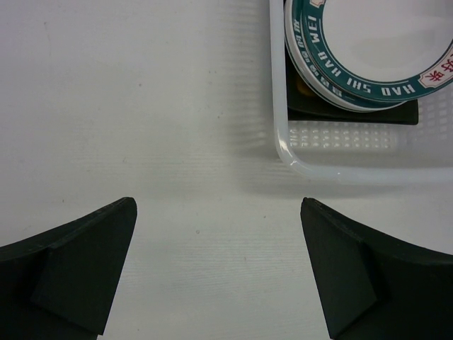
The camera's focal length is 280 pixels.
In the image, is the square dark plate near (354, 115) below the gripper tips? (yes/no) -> no
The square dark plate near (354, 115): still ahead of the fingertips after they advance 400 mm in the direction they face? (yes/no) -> no
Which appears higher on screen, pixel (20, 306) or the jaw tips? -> the jaw tips
